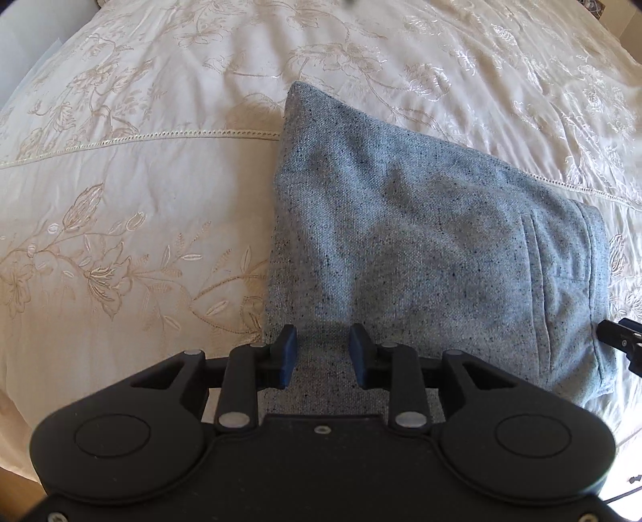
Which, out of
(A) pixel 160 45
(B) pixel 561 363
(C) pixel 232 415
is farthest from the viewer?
(A) pixel 160 45

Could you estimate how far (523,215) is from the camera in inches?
6.92

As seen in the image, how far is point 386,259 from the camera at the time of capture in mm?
167

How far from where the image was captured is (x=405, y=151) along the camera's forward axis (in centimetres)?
18.7

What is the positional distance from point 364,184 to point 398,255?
0.050 m

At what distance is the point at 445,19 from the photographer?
0.310 m

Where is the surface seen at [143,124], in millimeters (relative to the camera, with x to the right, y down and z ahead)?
(-181, -137, 231)

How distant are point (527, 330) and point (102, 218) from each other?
33.8 centimetres

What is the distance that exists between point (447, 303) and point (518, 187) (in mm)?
115

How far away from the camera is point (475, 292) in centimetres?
15.8

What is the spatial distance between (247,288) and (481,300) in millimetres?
150

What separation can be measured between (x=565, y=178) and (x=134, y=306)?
425 millimetres

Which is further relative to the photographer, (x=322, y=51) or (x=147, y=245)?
(x=322, y=51)

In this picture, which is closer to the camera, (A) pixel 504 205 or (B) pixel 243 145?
(A) pixel 504 205

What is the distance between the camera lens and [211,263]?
0.201m

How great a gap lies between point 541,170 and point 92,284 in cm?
43.5

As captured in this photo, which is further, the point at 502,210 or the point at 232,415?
the point at 502,210

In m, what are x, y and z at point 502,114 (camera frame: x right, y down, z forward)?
(0.191, -0.163, 0.256)

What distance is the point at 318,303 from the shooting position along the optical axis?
0.525 ft

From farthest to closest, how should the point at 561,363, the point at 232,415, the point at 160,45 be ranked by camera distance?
1. the point at 160,45
2. the point at 561,363
3. the point at 232,415

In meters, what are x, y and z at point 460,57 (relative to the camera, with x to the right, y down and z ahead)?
(0.166, -0.255, 0.278)

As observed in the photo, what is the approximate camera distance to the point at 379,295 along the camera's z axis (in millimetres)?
161

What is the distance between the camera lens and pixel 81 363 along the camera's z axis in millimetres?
173
